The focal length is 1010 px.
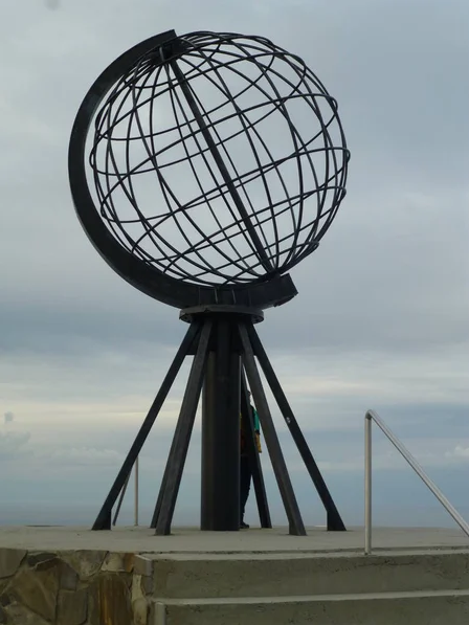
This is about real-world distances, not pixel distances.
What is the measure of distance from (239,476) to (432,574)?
2780mm

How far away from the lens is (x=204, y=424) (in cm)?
860

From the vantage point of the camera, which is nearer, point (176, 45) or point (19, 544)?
point (19, 544)

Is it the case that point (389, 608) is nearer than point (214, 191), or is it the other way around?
point (389, 608)

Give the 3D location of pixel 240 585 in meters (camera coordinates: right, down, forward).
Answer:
(0.03, 1.49, 5.51)

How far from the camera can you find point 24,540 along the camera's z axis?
22.6 feet

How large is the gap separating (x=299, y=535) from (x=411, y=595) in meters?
1.92

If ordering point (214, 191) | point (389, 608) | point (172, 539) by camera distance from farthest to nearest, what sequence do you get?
1. point (214, 191)
2. point (172, 539)
3. point (389, 608)

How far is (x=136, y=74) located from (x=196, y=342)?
230 cm

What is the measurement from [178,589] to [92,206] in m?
4.09

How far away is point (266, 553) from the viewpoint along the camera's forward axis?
593 cm

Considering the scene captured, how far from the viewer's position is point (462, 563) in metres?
6.15

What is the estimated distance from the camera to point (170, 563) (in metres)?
5.40

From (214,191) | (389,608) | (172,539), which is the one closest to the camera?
(389,608)

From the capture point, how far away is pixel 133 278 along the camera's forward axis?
852 cm

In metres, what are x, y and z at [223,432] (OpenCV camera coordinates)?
(-0.09, 1.01, 8.51)

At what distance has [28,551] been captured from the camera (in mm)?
6278

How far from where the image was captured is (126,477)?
8.39m

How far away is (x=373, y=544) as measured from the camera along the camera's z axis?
6657mm

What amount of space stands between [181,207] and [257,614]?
3664 millimetres

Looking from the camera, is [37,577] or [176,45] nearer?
[37,577]

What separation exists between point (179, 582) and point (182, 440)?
8.87 feet

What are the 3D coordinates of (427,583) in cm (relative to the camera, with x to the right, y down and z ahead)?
(115, 161, 603)
